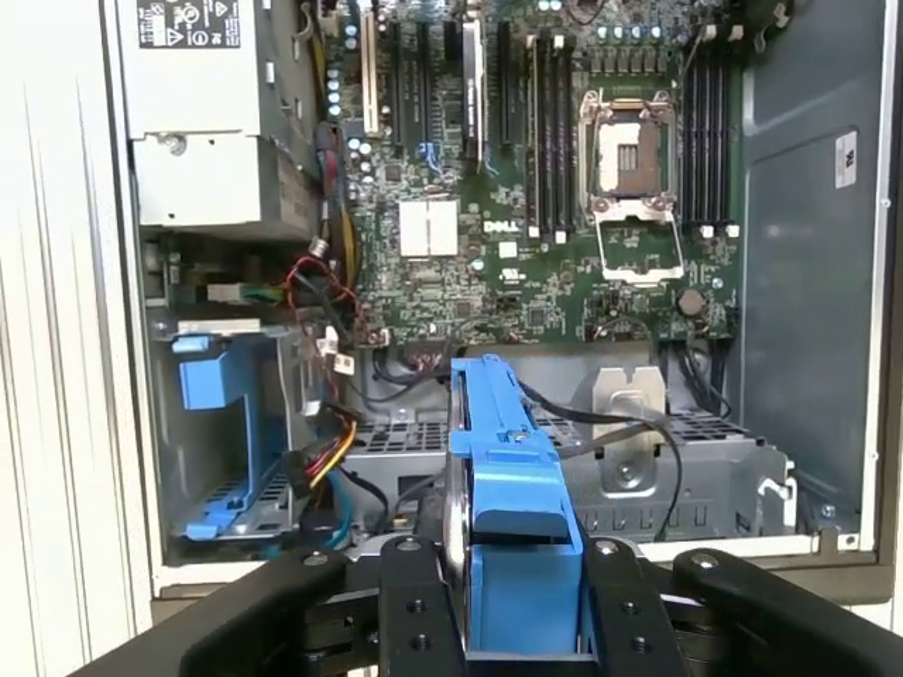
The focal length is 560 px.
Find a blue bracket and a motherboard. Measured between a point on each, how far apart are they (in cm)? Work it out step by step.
Blue bracket: pixel (525, 535), depth ≈ 10.7 cm
Motherboard: pixel (541, 151), depth ≈ 42.0 cm
Gap across the image ≈ 19.0 cm
Depth gap = 42.0 - 10.7 = 31.3 cm
Distance = √(gap across the image² + depth gap²) = √(19.0² + 31.3²) = 36.6 cm
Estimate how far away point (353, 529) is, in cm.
33.4
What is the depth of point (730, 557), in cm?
11.0
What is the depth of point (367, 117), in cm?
40.4
